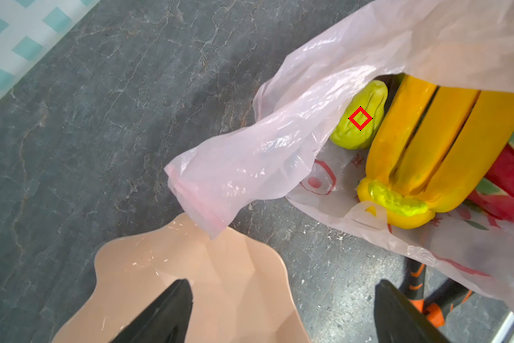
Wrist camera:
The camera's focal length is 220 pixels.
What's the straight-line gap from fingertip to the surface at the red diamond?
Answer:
Measured from the fingertips, the surface at the red diamond is 20.2 cm away.
